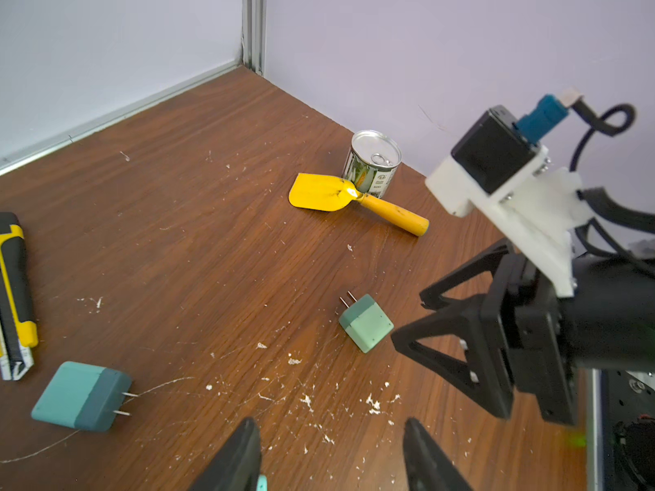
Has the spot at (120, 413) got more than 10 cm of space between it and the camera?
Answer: Yes.
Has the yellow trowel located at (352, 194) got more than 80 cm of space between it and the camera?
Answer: No.
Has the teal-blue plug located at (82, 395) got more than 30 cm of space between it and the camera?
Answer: No.
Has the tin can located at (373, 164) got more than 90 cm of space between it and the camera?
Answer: No.
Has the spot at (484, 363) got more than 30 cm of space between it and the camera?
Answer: No.
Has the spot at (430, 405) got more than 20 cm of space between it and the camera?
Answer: Yes.
